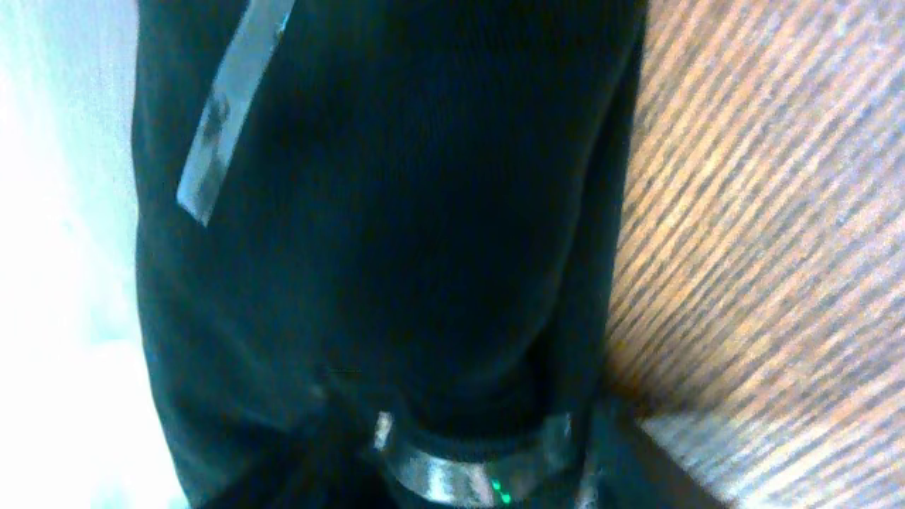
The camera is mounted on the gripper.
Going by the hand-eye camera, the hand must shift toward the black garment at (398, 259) up.
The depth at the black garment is 8.3 cm.
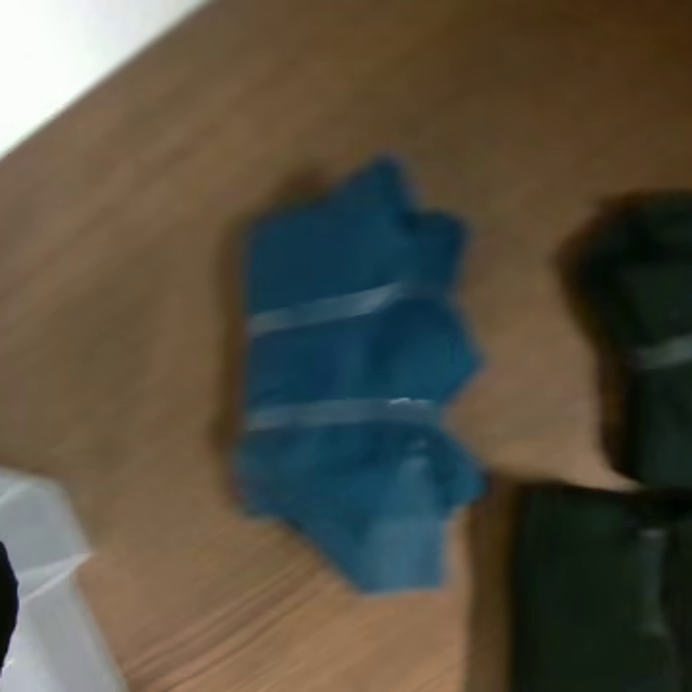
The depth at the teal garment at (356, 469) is 33.9 cm.
